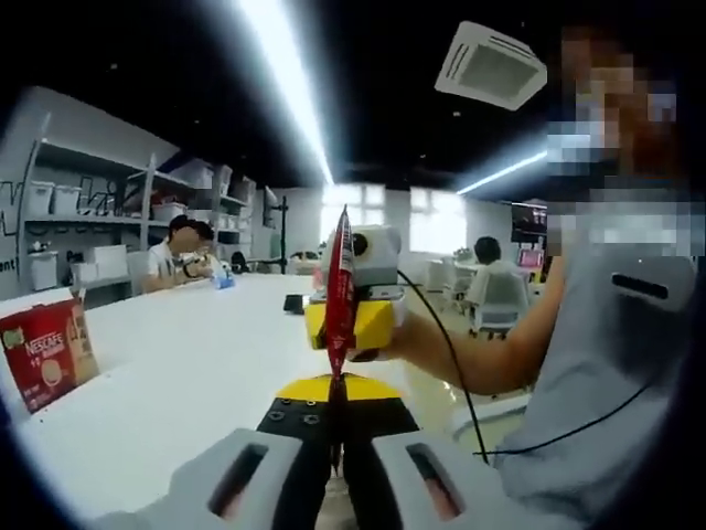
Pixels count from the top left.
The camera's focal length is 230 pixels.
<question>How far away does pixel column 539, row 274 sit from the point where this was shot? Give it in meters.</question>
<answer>1.83 meters or so.</answer>
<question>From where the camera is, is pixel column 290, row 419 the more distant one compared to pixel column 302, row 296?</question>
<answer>No</answer>
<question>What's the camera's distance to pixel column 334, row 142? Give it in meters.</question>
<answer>It's roughly 3.32 meters from the lens.</answer>
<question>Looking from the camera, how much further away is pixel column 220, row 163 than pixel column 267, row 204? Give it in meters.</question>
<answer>Close to 1.24 meters.</answer>
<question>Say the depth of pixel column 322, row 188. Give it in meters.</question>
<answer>The camera is 4.87 meters from pixel column 322, row 188.</answer>
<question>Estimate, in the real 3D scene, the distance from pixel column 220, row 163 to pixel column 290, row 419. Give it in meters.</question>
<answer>Looks like 4.15 meters.</answer>
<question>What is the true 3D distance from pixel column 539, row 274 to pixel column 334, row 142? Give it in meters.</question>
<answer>I'd say 3.37 meters.</answer>
